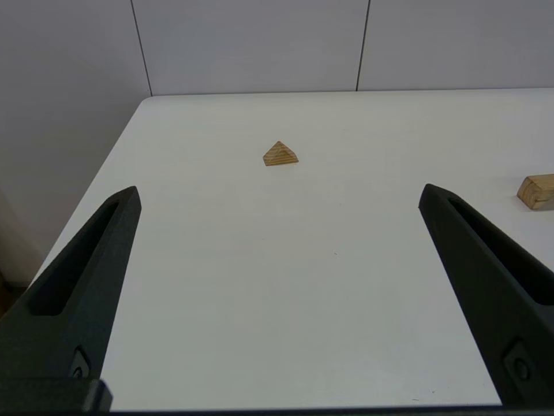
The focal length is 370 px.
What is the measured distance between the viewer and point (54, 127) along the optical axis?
0.768 meters

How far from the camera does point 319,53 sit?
0.687m

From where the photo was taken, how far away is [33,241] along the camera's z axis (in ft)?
3.238

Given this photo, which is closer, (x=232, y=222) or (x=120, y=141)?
(x=232, y=222)

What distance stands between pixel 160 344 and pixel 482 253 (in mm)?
287

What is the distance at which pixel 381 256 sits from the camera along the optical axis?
39.5 cm

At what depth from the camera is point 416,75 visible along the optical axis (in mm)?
717

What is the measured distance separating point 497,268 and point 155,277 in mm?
337

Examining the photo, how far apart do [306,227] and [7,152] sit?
0.758 metres

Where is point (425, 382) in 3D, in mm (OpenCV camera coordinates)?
(115, 136, 292)

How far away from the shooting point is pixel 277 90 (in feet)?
2.393

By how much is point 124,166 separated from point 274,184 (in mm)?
220

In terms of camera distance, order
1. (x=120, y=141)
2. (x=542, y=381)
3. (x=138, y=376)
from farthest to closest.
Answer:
(x=120, y=141), (x=138, y=376), (x=542, y=381)

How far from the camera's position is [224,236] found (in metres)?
0.416

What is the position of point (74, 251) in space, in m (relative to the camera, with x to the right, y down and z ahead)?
(-0.047, 0.010, 0.084)

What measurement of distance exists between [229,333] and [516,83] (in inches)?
28.82

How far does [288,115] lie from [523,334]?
0.603 m

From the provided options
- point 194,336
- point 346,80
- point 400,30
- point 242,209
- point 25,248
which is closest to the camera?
point 194,336

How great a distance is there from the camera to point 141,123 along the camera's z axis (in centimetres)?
62.9

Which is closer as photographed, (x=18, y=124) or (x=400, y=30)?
(x=400, y=30)

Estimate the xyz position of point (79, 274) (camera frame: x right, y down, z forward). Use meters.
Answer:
(-0.046, 0.015, 0.084)

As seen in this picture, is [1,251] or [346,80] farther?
[1,251]

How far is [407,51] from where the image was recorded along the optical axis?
68.8 cm
